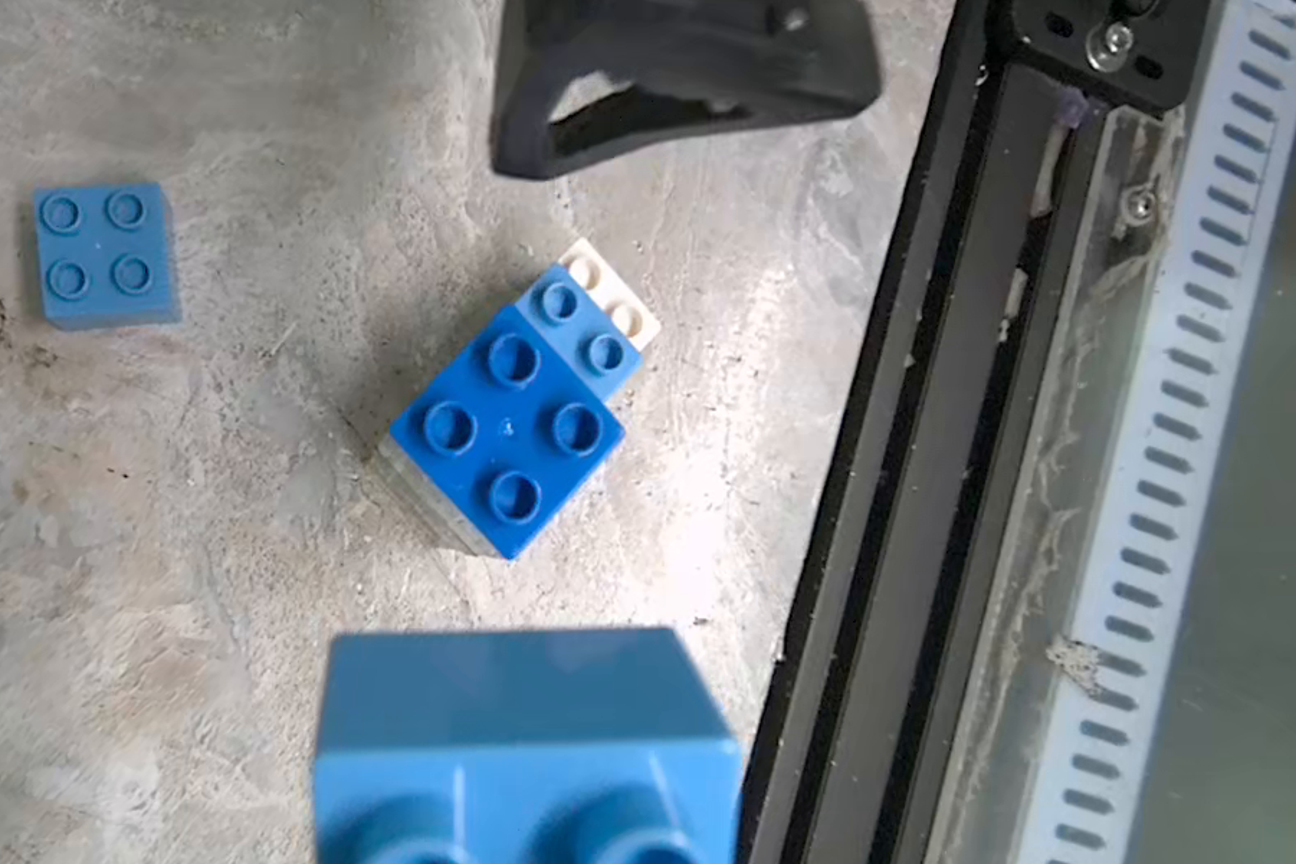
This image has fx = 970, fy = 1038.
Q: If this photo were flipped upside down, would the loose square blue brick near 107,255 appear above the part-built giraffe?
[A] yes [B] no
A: B
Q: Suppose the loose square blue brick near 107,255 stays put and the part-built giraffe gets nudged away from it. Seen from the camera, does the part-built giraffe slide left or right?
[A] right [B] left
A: A
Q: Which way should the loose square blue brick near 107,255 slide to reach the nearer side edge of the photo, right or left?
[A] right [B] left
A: B
